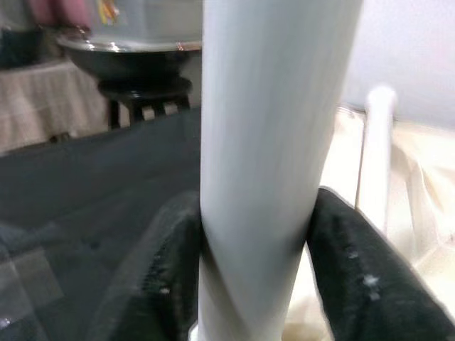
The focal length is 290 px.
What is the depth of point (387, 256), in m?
0.062
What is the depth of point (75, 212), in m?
0.278
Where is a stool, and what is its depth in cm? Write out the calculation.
Location: (151, 97)
Edges: (107, 105), (191, 83)
Apparent size = √((191 − 107)² + (105 − 83)²) = 87 px
Real size ≈ 24.3 cm
Distance = focal length × real size / apparent size = 290 × 24.3 / 87 = 81.0 cm
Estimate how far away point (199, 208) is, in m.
0.082
